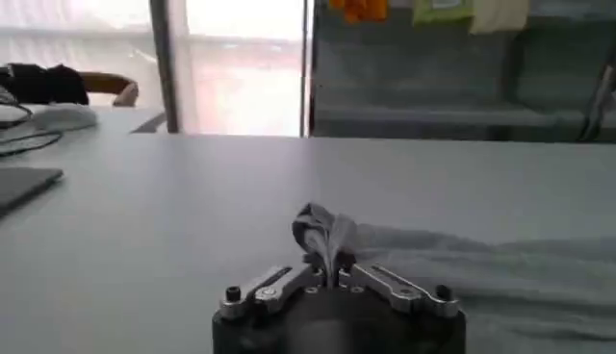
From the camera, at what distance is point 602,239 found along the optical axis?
12.06 inches

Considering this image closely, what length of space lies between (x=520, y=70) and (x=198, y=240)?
161.5 cm

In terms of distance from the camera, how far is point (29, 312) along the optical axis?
0.676 ft

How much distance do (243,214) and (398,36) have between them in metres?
1.303

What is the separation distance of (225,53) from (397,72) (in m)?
0.834

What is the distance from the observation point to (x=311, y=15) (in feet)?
3.055

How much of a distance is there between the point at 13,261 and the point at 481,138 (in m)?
1.687

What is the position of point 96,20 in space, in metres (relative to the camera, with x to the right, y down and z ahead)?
(-1.021, -0.772, 1.514)

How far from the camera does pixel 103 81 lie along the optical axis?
1.454 metres

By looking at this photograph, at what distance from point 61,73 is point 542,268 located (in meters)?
1.756

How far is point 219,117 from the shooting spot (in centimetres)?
168.9

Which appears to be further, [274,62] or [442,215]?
[274,62]

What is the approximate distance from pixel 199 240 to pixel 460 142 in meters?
0.505

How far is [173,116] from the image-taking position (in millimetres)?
1676

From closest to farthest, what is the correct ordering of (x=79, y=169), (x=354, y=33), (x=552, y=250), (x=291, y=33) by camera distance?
(x=552, y=250) → (x=79, y=169) → (x=354, y=33) → (x=291, y=33)

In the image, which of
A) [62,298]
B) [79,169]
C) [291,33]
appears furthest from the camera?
[291,33]

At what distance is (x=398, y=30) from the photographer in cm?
134.9

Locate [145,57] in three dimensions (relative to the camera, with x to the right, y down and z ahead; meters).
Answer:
(-0.820, -0.622, 1.584)

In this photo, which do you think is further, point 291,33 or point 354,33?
point 291,33

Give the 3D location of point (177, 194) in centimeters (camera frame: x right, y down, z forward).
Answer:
(-15.0, 1.6, 36.1)

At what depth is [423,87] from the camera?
1.459 metres

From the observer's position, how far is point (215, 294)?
8.92 inches
